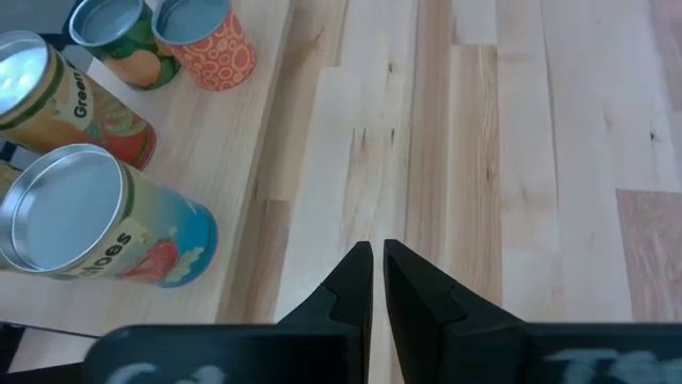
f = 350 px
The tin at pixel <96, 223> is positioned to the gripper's left.
